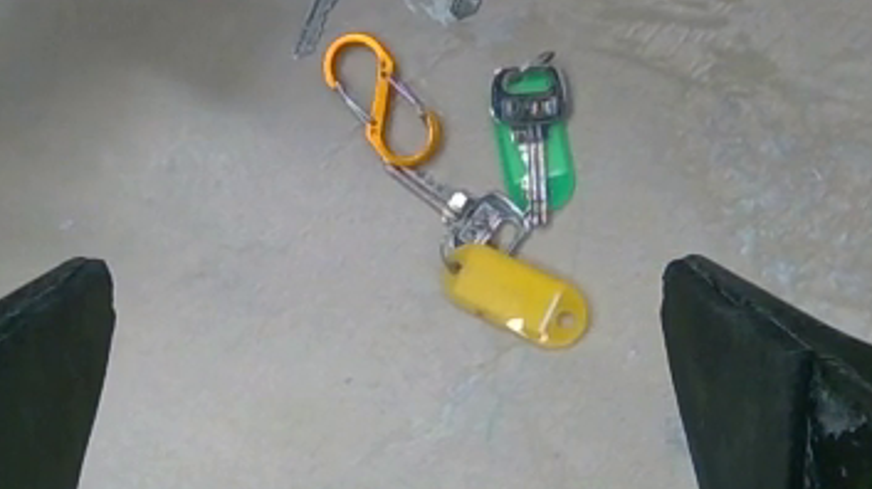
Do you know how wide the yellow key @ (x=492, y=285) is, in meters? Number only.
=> 0.021
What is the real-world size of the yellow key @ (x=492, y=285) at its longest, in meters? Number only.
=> 0.048
